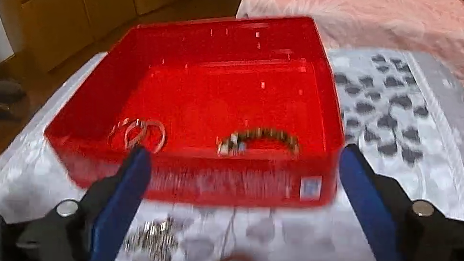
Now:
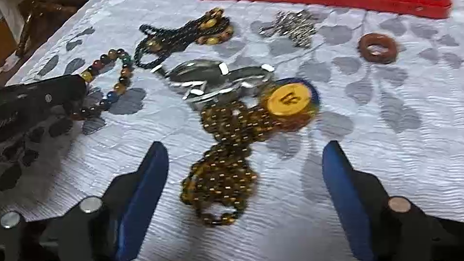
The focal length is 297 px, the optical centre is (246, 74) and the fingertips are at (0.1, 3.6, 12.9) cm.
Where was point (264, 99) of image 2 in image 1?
out of view
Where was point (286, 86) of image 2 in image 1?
out of view
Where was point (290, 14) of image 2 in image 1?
[152, 225]
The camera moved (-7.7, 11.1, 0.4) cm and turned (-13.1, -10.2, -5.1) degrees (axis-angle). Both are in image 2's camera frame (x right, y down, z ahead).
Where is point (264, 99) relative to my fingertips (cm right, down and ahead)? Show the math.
Match in image 1: out of view, so can't triangulate
Depth ≈ 16.9 cm
Right of the camera = (x − centre x) × depth / focal length = (264 − 246) × 16.9 / 297 = 1.0 cm
Down from the camera = (y − centre y) × depth / focal length = (99 − 74) × 16.9 / 297 = 1.4 cm
From the fingertips = (right, down, depth) − fingertips = (1.0, 1.4, 16.9) − (0.1, 3.6, 12.9) = (0.9, -2.2, 4.0) cm
Would closing now pinch that exact spot? no
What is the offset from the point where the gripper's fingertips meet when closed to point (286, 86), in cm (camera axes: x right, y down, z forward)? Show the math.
Match in image 1: out of view, so can't triangulate
Depth ≈ 17.4 cm
Right of the camera = (x − centre x) × depth / focal length = (286 − 246) × 17.4 / 297 = 2.3 cm
Down from the camera = (y − centre y) × depth / focal length = (86 − 74) × 17.4 / 297 = 0.7 cm
From the fingertips = (right, down, depth) − fingertips = (2.3, 0.7, 17.4) − (0.1, 3.6, 12.9) = (2.2, -2.9, 4.5) cm
Would closing now pinch that exact spot? no
